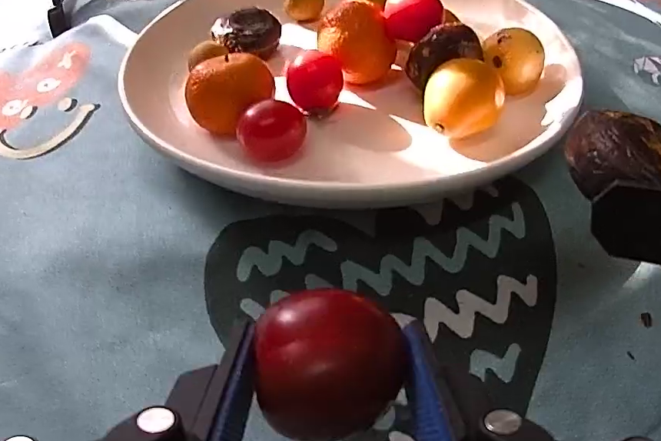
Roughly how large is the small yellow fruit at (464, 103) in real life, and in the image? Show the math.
Real size ≈ 3.7 cm
Endpoints: (464, 58), (464, 138)
Size in the image = 138 − 58 = 80 px
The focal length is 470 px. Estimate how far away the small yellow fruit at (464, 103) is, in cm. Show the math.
Distance = focal length × real size ÷ size in the image = 470 × 3.7 ÷ 80 = 21.7 cm
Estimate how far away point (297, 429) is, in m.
0.102
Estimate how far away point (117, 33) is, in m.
0.331
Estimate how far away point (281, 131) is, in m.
0.203
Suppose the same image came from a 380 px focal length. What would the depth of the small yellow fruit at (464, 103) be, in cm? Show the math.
Distance = focal length × real size ÷ size in the image = 380 × 3.7 ÷ 80 = 17.6 cm
